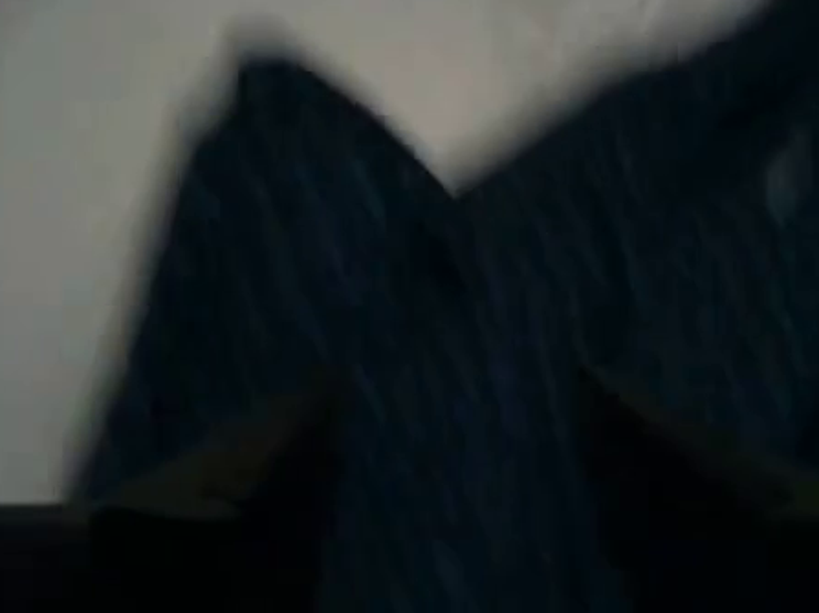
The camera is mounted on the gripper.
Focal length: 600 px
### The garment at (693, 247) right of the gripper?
yes

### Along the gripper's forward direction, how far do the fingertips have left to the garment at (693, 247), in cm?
15.8

